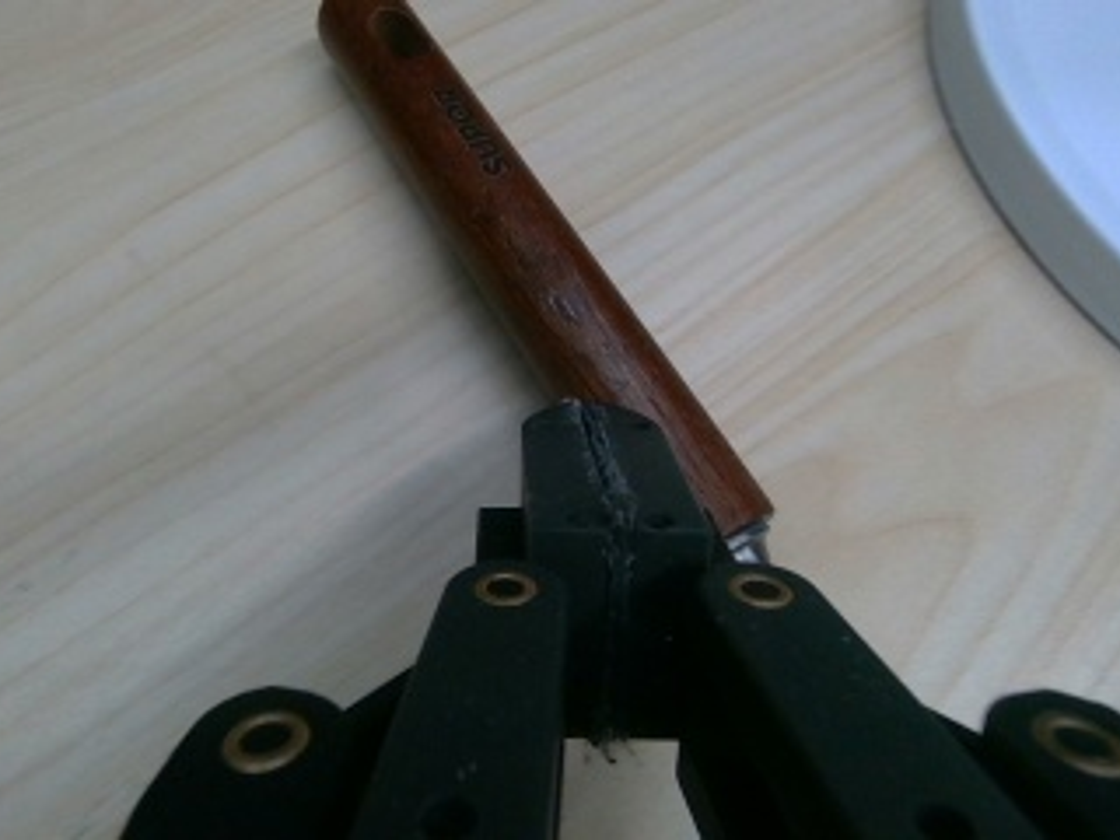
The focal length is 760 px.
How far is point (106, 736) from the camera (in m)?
0.102
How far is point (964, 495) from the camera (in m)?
0.125
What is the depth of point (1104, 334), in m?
0.140
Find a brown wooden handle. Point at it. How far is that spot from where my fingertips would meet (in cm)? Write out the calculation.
Where the fingertips would meet: pixel (583, 470), depth ≈ 11.4 cm
Brown wooden handle: pixel (593, 351), depth ≈ 9.7 cm
Forward = object depth − fingertip depth = 9.7 − 11.4 = -1.7 cm
Right of the fingertips ≈ 0.0 cm
Down from the fingertips ≈ -1.6 cm
Distance = √(forward² + right² + down²) = √((-1.7)² + 0.0² + (-1.6)²) = 2.3 cm
